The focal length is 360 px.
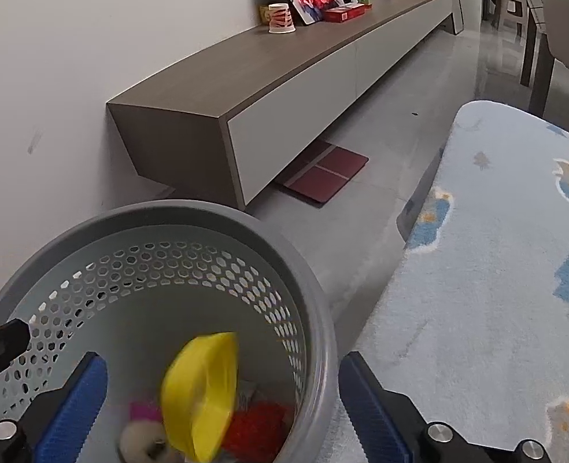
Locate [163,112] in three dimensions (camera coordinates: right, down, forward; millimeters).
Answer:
(-207, -218, 587)

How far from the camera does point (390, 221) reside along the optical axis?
2.942ft

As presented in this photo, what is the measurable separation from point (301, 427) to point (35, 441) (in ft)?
0.397

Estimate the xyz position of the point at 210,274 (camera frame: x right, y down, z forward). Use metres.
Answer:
(-0.064, 0.037, 0.301)

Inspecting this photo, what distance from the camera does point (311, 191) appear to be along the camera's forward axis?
970 mm

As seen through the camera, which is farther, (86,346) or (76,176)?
(76,176)

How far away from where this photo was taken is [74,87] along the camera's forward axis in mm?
576

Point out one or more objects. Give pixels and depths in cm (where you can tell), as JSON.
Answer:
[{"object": "lid", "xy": [201, 397]}, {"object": "basket", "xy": [158, 220], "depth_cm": 27.6}]

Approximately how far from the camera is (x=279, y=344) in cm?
28.1

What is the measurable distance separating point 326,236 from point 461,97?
3.806 feet

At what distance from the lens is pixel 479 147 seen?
0.339m

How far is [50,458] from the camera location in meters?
0.056

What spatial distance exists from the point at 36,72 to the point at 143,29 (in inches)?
10.48

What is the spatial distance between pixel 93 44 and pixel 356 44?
0.649 meters

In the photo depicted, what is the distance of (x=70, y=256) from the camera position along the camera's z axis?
0.862ft

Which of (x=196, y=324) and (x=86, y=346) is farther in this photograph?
(x=196, y=324)

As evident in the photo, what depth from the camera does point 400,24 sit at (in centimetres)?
114.4

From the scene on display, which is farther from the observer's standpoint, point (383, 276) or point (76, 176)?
point (383, 276)
